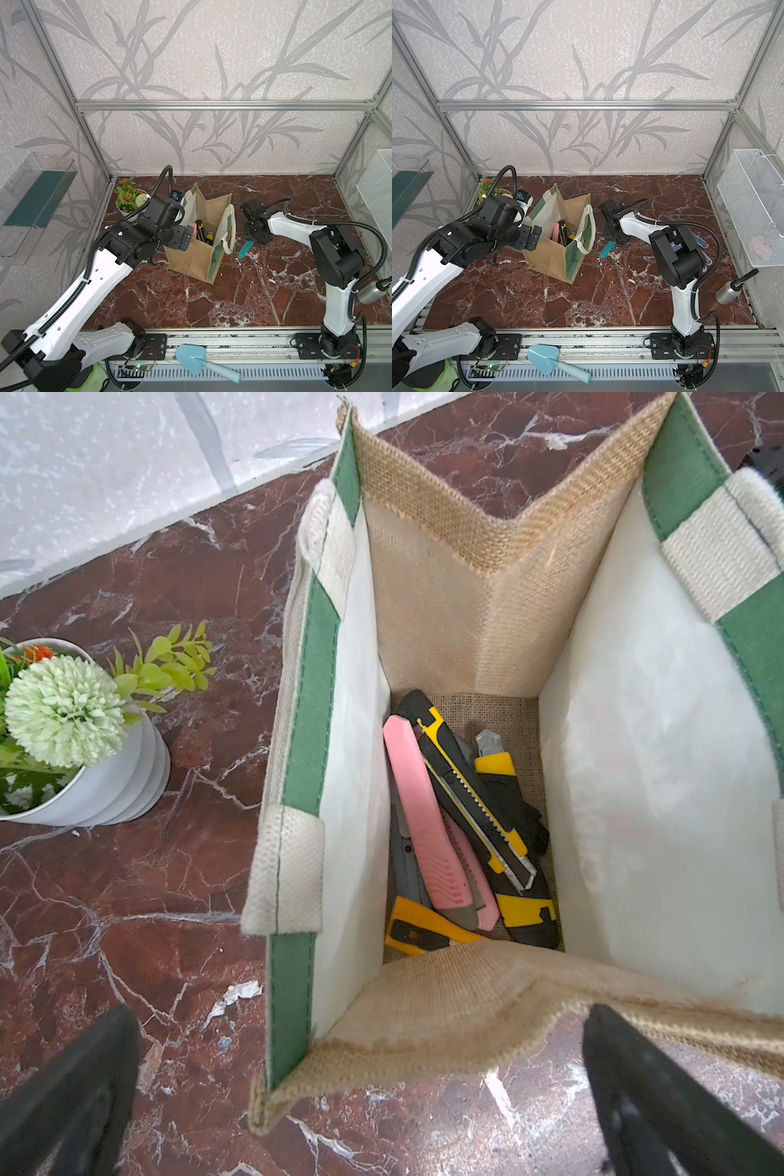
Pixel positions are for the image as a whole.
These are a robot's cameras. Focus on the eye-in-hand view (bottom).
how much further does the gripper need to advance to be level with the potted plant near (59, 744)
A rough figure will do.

I'd say 18 centimetres.

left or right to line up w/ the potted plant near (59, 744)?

left

